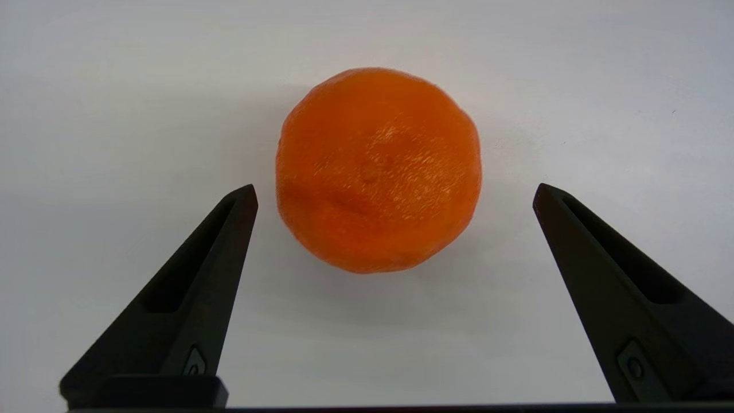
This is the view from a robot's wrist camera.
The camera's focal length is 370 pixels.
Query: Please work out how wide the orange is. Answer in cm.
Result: 6.4 cm
